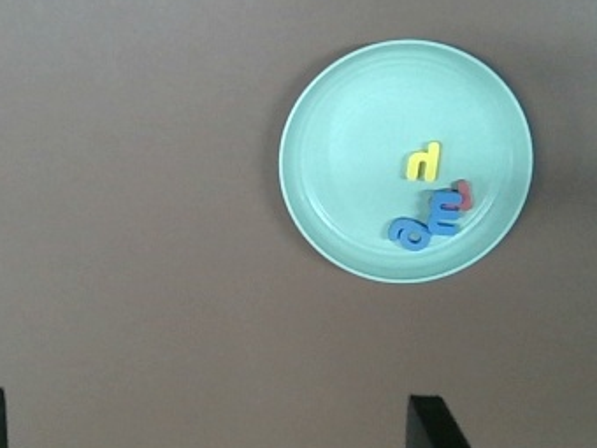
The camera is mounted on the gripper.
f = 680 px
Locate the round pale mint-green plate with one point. (336, 216)
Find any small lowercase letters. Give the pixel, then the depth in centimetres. (439, 202), 55.7 cm
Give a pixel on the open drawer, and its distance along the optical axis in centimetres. Open drawer not visible
